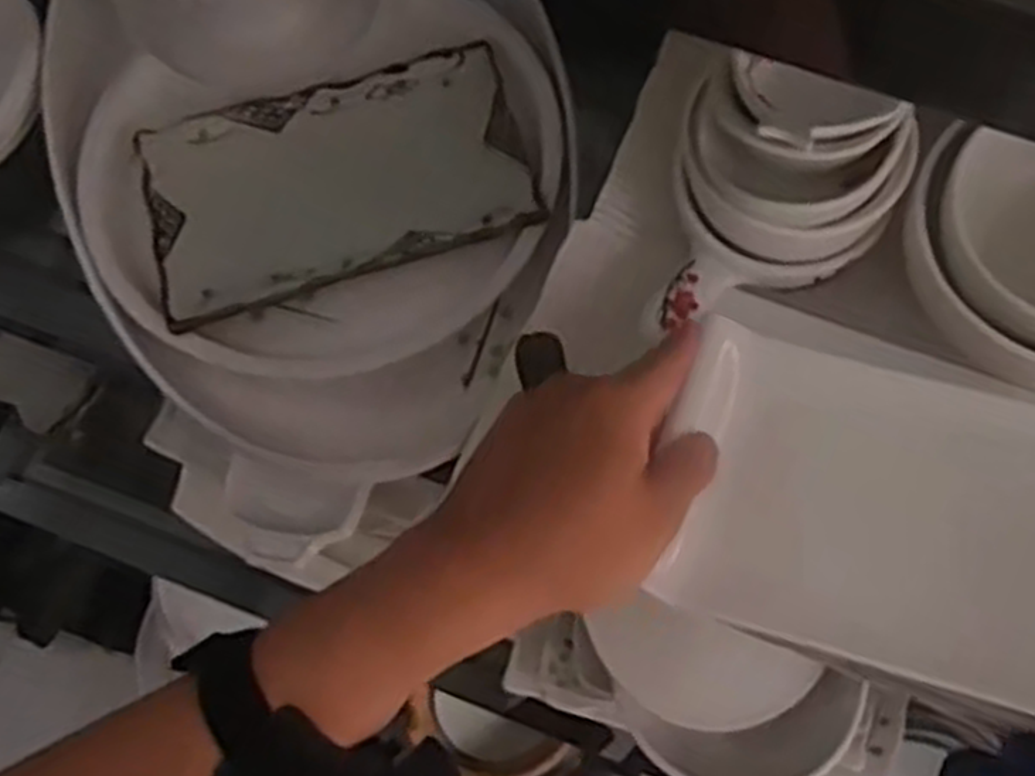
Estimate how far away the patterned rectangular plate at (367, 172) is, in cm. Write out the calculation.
Endpoints: (156, 273), (534, 174)
Actual span ≈ 21.2 cm
Span in the image = √((534 - 156)² + (273 - 174)²) = 391 px
Focal length ≈ 1100 px
Depth = focal length · actual span / span in the image = 1100 · 21.2 / 391 = 59.6 cm
